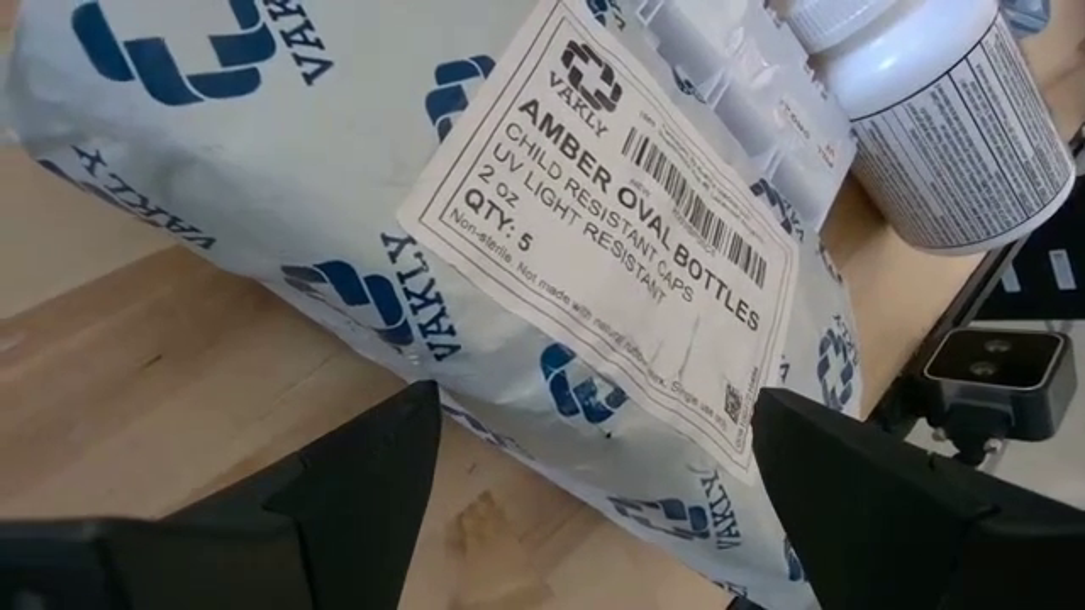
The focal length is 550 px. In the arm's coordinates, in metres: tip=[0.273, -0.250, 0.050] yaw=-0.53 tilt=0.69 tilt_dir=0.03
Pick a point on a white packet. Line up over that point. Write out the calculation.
White packet: at (511, 255)
Going straight down, the gripper lands at: (597, 407)
Offset right in the image: about -0.019 m
Offset up in the image: about 0.029 m
Image right, in the arm's axes = (cos(yaw), sin(yaw)) = (cos(-0.53), sin(-0.53)) = (0.863, -0.506)
Image up, in the arm's axes = (-sin(yaw), cos(yaw)) = (0.506, 0.863)
Move = offset right * image right + offset up * image up = -0.019 * (0.863, -0.506) + 0.029 * (0.506, 0.863) = (-0.002, 0.035) m
Goal = tip + move = (0.273, -0.250) + (-0.002, 0.035) = (0.271, -0.215) m
Length of the move = sqrt((-0.002)^2 + 0.035^2) = 0.035 m
Lined up to begin with (within 0.02 m)? 0.035 >= 0.02, so no
